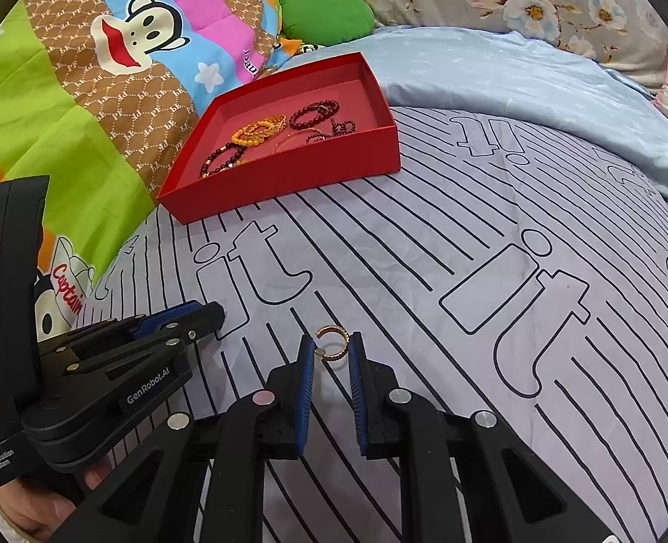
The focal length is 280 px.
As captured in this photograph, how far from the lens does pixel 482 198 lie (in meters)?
0.198

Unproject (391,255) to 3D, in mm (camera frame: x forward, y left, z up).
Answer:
(184, -38, 11)

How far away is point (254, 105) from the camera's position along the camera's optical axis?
381mm

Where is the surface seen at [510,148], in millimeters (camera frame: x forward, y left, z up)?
(236, -188, 132)

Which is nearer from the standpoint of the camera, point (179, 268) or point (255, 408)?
point (255, 408)

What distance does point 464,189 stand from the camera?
0.208 meters

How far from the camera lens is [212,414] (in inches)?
5.60

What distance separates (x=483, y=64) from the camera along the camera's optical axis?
361 mm

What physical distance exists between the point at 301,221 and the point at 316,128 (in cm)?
15.4

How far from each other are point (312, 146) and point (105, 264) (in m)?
0.300

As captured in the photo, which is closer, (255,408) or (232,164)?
(255,408)

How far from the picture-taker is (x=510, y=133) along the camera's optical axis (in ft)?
0.836

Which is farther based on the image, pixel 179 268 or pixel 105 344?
pixel 179 268

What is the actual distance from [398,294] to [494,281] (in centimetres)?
6.2

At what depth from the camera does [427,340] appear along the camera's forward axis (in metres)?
0.143

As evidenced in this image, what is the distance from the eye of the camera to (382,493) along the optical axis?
100mm

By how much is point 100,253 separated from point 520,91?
618mm

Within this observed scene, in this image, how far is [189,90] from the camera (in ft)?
1.086

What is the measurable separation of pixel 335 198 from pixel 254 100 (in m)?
0.284

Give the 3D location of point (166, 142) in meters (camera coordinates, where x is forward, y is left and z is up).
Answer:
(0.316, 0.236, 0.184)

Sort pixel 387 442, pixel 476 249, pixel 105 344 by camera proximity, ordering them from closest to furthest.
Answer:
pixel 387 442 < pixel 105 344 < pixel 476 249

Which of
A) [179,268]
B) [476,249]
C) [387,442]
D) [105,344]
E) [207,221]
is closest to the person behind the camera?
[387,442]

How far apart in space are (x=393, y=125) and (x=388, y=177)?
5.2 cm
